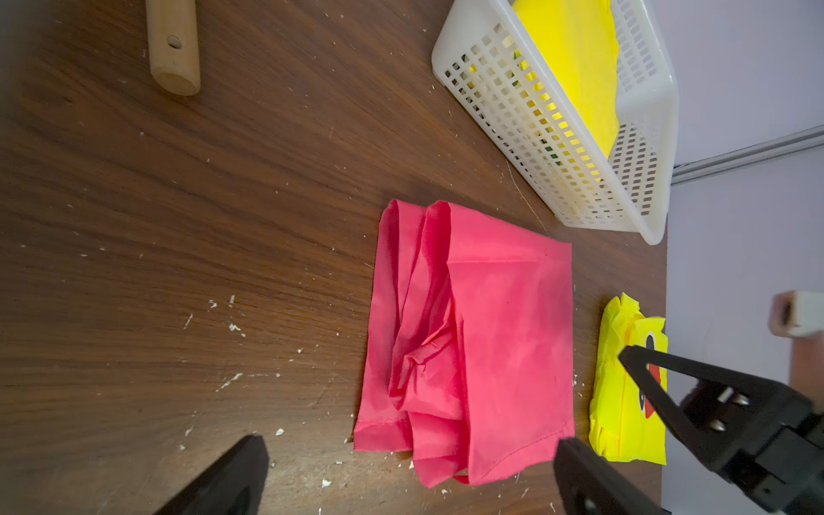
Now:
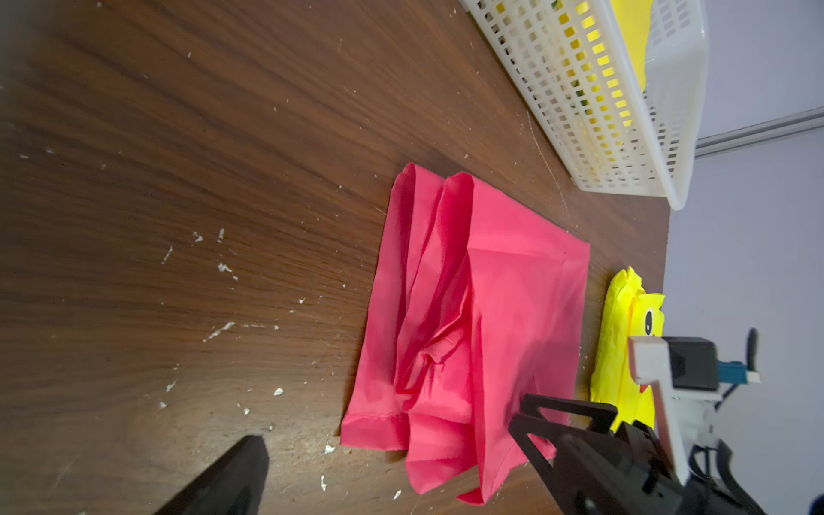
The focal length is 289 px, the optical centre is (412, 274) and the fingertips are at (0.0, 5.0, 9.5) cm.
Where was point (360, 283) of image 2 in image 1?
[352, 331]
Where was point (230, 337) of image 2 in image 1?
[239, 385]
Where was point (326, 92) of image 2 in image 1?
[320, 172]
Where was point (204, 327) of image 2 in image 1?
[217, 379]
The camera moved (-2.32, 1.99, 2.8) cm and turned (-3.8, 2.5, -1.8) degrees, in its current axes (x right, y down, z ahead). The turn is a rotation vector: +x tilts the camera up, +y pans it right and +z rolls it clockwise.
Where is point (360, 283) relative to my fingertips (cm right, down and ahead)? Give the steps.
In image 1: (352, 331)
Lens distortion: small, but non-square pixels can throw off triangulation
Estimated depth: about 20.9 cm
Right of the camera = (x - centre x) * depth / focal length = (360 - 412) * 20.9 / 289 = -3.8 cm
Down from the camera = (y - centre y) * depth / focal length = (283 - 274) * 20.9 / 289 = 0.7 cm
Offset = (right, down, depth) - fingertips = (-3.8, 0.7, 20.9) - (0.0, 5.0, 9.5) = (-3.8, -4.3, 11.4) cm
Would the fingertips close on that exact spot? no
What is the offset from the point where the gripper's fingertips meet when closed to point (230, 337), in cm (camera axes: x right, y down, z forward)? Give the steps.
In image 1: (239, 385)
Lens distortion: small, but non-square pixels can throw off triangulation
Estimated depth: about 16.2 cm
Right of the camera: about -10.2 cm
Down from the camera: about 3.2 cm
Offset = (right, down, depth) - fingertips = (-10.2, 3.2, 16.2) - (0.0, 5.0, 9.5) = (-10.2, -1.8, 6.7) cm
Would the fingertips close on that exact spot? no
